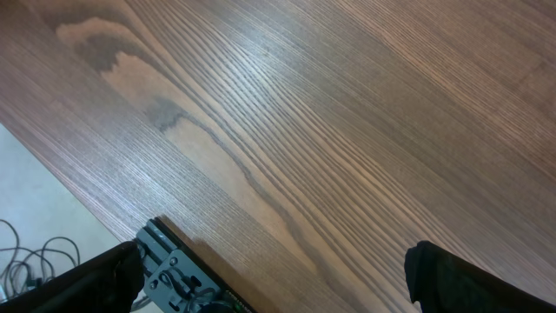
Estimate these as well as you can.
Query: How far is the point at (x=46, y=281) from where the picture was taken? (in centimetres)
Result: Around 36.8 cm.
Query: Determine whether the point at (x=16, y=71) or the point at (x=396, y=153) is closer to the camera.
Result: The point at (x=396, y=153).
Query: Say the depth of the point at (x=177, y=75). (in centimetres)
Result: Around 37.0 cm.
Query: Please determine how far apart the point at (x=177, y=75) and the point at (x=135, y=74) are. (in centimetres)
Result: Around 6.0 cm.
